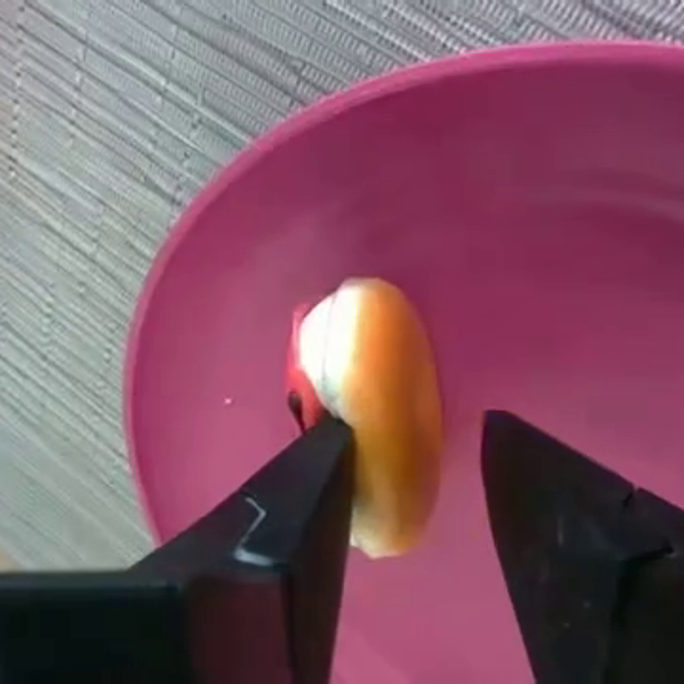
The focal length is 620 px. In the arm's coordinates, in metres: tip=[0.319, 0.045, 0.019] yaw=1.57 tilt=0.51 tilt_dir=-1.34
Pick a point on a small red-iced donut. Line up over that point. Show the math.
Small red-iced donut: pixel (373, 411)
Spot straight below the gripper: (432, 448)
Error right in the picture ≈ -0.005 m
Error up in the picture ≈ 0.013 m
Picture right, in the arm's axes = (cos(yaw), sin(yaw)) = (cos(1.57), sin(1.57)) = (0.001, 1.000)
Picture up, in the arm's axes = (-sin(yaw), cos(yaw)) = (-1.000, 0.001)
Move = error right × picture right + error up × picture up = -0.005 × (0.001, 1.000) + 0.013 × (-1.000, 0.001) = (-0.013, -0.005) m
New position = tip + move = (0.319, 0.045) + (-0.013, -0.005) = (0.306, 0.040) m
Distance to move = √((-0.013)² + (-0.005)²) = 0.014 m
Lined up before moving (within 0.02 m)? 0.014 < 0.02, so yes
